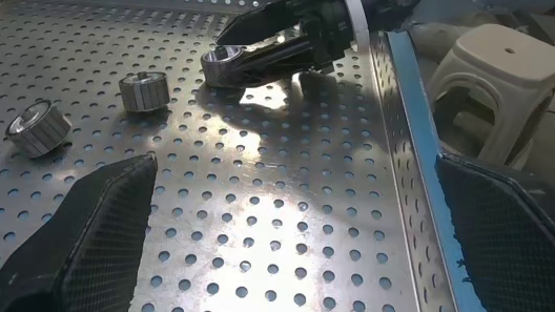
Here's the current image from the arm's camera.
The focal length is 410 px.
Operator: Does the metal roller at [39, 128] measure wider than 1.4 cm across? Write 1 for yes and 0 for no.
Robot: 1
